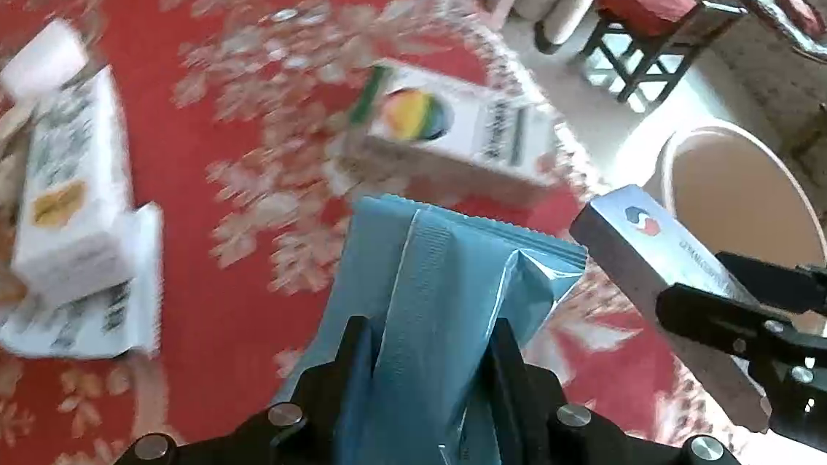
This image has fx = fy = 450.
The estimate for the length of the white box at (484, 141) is 4 in.
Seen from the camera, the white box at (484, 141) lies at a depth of 8 in.
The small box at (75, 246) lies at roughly 5 in from the camera.
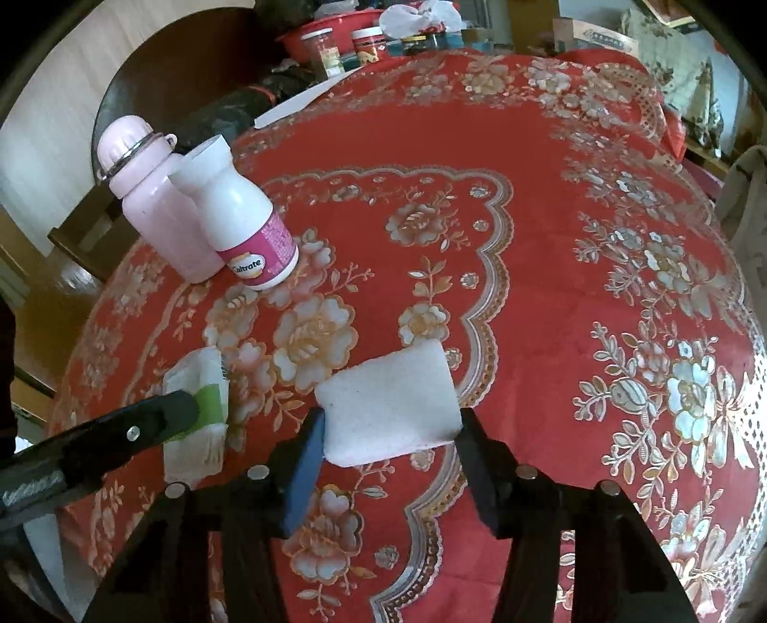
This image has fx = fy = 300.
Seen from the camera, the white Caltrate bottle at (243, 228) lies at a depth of 6 in.
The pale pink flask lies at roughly 7 in from the camera.
